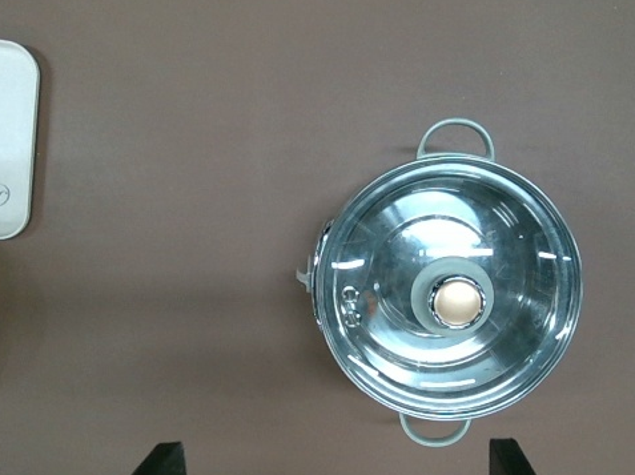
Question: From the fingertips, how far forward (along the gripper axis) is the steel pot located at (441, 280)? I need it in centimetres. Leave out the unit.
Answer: 27.0

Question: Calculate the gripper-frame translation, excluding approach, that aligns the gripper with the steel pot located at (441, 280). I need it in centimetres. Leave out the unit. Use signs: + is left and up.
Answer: -7.1, 1.3

